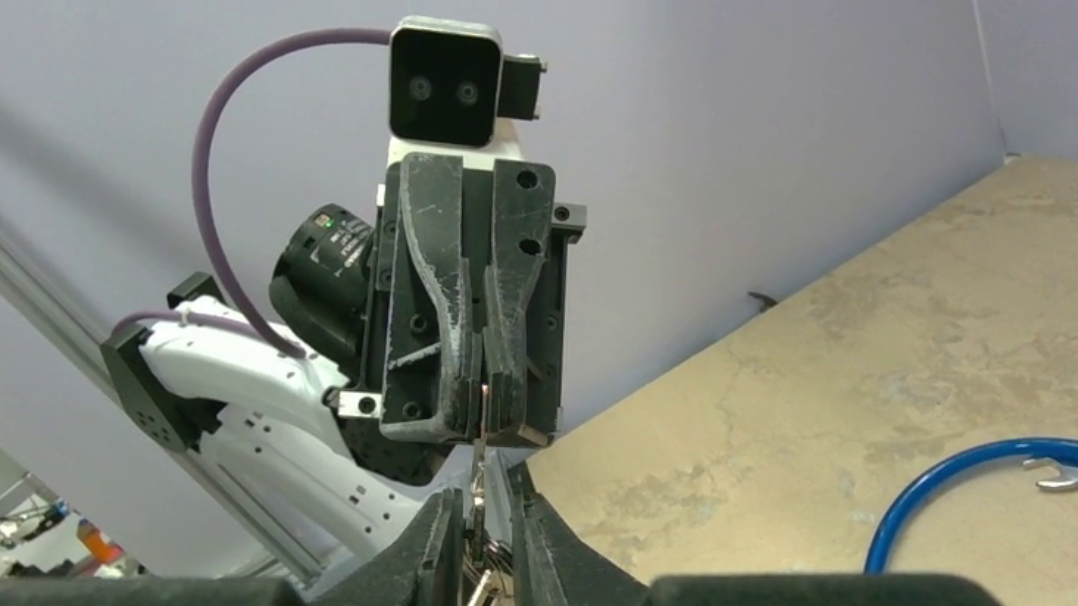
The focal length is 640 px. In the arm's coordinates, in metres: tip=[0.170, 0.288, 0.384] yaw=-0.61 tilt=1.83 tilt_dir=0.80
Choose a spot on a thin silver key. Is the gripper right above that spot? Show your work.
Thin silver key: pixel (484, 419)
Going straight down, the gripper lands at: (490, 474)
Gap right in the image ≈ 0.006 m
Gap up in the image ≈ 0.004 m
Image right, in the arm's axes = (cos(yaw), sin(yaw)) = (cos(-0.61), sin(-0.61)) = (0.820, -0.573)
Image up, in the arm's axes = (-sin(yaw), cos(yaw)) = (0.573, 0.820)
Move = gap right * image right + gap up * image up = 0.006 * (0.820, -0.573) + 0.004 * (0.573, 0.820) = (0.007, 0.000) m
New position = tip + move = (0.170, 0.288) + (0.007, 0.000) = (0.177, 0.288) m
Distance to move = sqrt(0.007^2 + 0.000^2) = 0.007 m
Lined up (within 0.02 m)? 0.007 < 0.02, so yes
